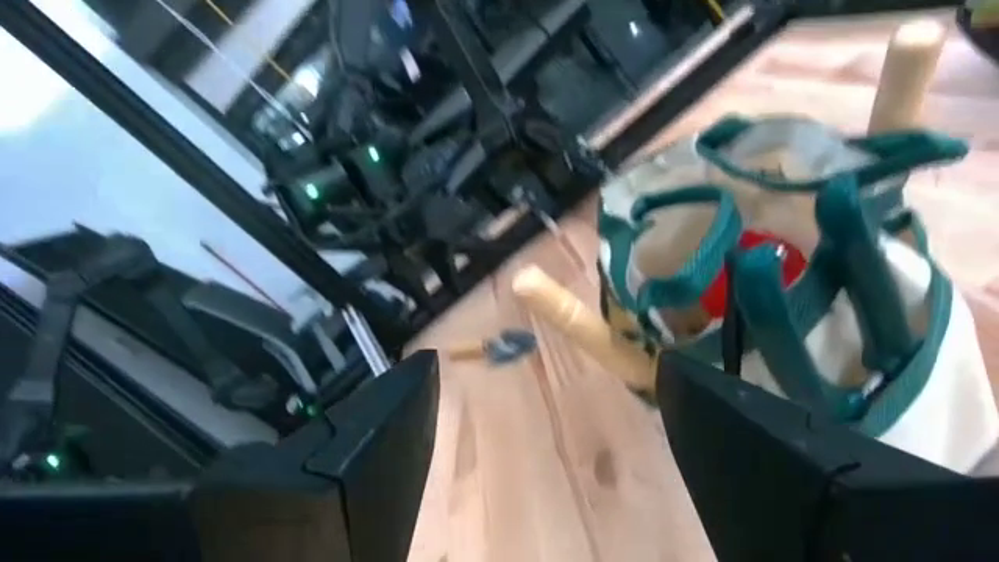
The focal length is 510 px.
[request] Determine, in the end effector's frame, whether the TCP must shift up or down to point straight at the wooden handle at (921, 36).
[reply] Move the gripper up.
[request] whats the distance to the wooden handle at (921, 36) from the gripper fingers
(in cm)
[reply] Close to 19.5 cm.
